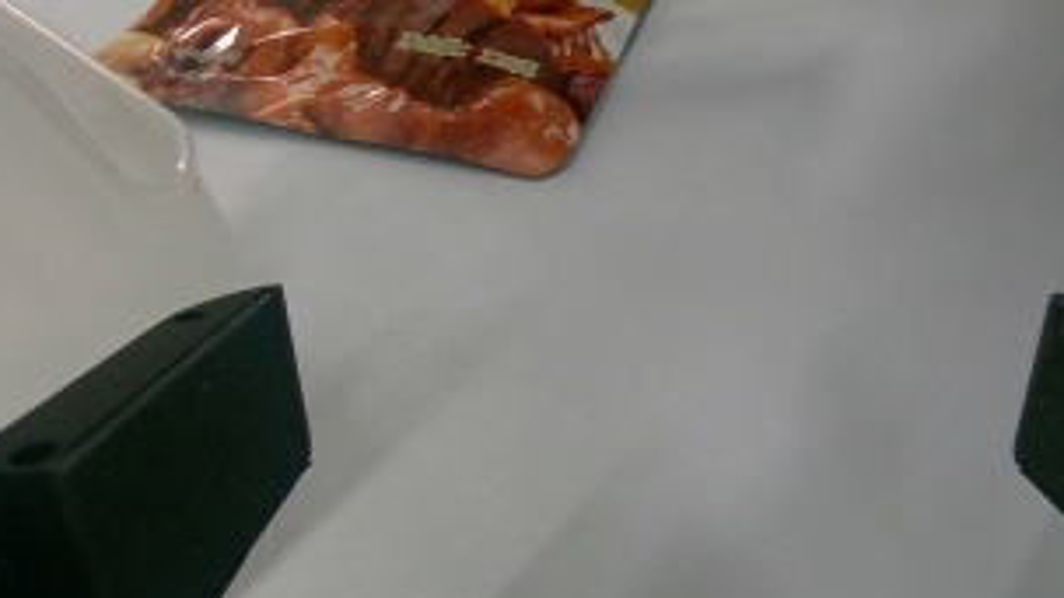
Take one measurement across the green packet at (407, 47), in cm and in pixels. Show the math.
Real size ~ 16.7 cm
Edges: (106, 47), (624, 47)
Size in the image = 624 - 106 = 518 px
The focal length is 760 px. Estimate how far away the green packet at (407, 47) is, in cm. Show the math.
Depth = focal length * real size / size in the image = 760 * 16.7 / 518 = 24.5 cm
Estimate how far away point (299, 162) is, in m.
0.21
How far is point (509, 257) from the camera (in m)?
0.18
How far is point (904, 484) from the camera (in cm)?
14.2
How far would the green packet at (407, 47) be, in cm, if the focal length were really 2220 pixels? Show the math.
Depth = focal length * real size / size in the image = 2220 * 16.7 / 518 = 71.6 cm
